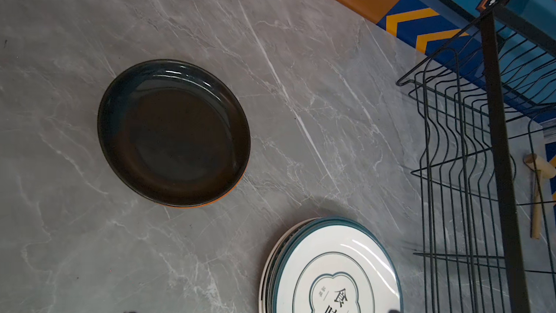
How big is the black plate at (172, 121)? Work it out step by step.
Physical size ≈ 14.9 cm
Edge pixels: (132, 189), (215, 77)
Apparent size = √((215 - 132)² + (189 - 77)²) = 139 px
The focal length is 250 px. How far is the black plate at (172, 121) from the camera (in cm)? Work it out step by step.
Depth = focal length × physical size / apparent size = 250 × 14.9 / 139 = 26.8 cm
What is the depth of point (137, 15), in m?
0.309
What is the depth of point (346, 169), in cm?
38.5
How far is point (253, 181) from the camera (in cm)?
32.7
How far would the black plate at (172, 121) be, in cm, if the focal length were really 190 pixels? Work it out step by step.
Depth = focal length × physical size / apparent size = 190 × 14.9 / 139 = 20.4 cm
